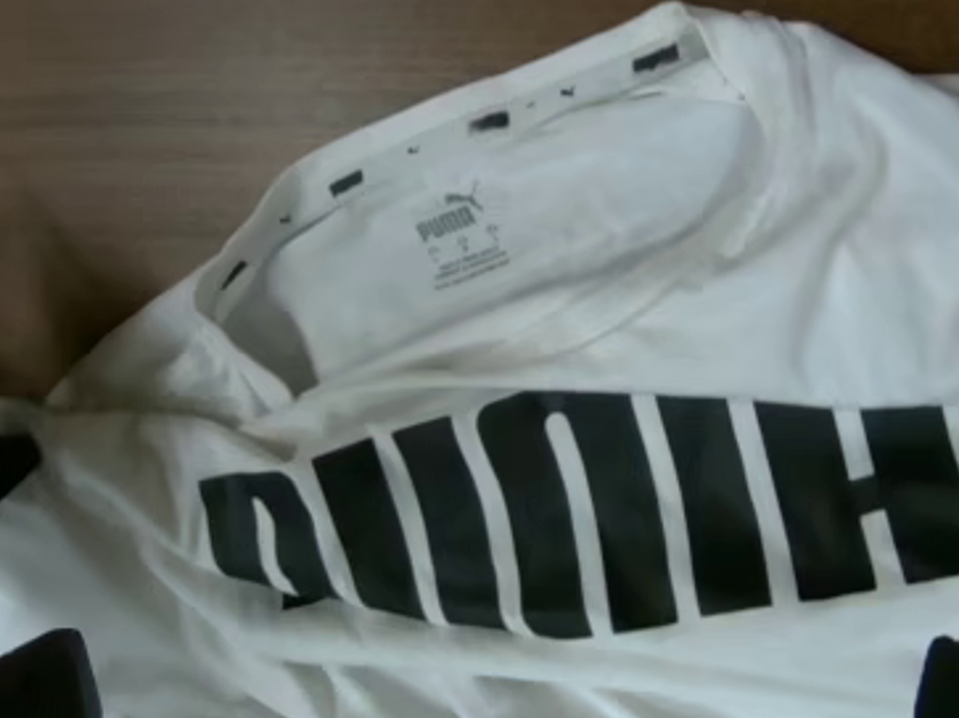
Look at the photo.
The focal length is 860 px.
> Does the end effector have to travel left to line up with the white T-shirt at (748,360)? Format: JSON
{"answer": false}
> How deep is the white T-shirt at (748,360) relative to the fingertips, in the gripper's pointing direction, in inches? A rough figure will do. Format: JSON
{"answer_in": 6}
